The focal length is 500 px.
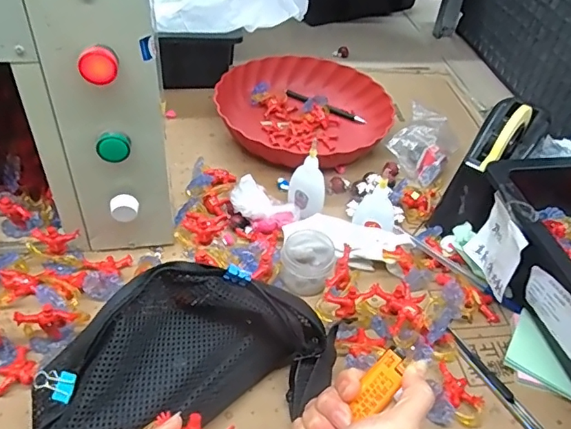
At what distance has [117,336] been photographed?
1.161ft

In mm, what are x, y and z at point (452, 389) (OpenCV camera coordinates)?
(145, 152, 437)

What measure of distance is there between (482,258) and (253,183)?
0.849 ft

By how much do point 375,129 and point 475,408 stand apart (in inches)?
16.49

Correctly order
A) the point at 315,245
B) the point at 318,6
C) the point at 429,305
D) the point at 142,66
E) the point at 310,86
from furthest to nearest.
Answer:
1. the point at 318,6
2. the point at 310,86
3. the point at 315,245
4. the point at 429,305
5. the point at 142,66

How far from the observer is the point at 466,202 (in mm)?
558

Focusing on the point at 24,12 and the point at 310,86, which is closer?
the point at 24,12

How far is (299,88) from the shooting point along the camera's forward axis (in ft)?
2.661

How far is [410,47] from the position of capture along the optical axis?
0.996m

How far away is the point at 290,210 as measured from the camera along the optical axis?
570mm

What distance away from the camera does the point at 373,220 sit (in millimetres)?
550

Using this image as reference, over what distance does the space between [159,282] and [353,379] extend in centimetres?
15.5

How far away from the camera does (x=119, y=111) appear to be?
1.397ft

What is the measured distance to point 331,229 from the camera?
55.5 cm

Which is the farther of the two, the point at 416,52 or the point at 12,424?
the point at 416,52

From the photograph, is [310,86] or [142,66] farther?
[310,86]

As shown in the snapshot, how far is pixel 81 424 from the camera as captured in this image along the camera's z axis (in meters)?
0.341

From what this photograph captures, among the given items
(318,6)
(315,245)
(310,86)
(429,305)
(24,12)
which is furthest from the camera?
(318,6)

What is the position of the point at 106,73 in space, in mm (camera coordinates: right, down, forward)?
(-137, -108, 384)

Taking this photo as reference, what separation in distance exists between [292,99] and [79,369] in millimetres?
540

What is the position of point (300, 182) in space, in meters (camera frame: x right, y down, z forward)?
(0.017, -0.037, 0.580)

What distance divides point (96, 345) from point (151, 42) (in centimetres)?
23.1

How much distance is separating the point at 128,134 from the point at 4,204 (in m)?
0.162
